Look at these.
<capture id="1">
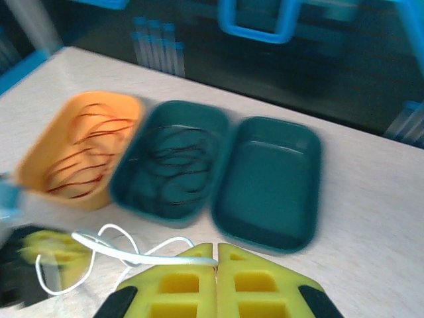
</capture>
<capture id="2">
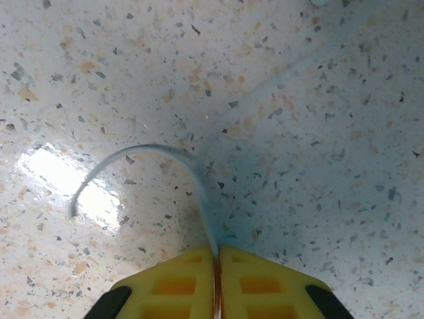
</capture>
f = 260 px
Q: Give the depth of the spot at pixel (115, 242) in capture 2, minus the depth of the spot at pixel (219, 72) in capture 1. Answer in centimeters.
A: -51.7 cm.
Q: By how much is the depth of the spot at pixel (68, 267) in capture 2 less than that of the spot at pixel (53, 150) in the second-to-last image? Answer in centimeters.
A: 40.6 cm.
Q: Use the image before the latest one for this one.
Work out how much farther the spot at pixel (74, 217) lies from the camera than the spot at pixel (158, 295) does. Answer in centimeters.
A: ~39.0 cm.
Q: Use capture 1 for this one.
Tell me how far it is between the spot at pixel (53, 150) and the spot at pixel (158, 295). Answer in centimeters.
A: ~53.1 cm.
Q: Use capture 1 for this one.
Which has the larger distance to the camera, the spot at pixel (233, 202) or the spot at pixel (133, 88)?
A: The spot at pixel (133, 88).
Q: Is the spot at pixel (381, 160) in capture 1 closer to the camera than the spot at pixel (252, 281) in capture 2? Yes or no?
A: No.
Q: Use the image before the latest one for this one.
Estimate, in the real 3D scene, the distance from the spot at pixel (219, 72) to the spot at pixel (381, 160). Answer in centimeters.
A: ~39.3 cm.
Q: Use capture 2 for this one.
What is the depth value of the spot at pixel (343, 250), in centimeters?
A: ~9.9 cm.
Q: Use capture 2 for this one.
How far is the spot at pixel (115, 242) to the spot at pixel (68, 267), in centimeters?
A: ~2.0 cm.
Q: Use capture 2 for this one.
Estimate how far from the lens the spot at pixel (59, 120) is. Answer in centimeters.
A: ~7.8 cm.
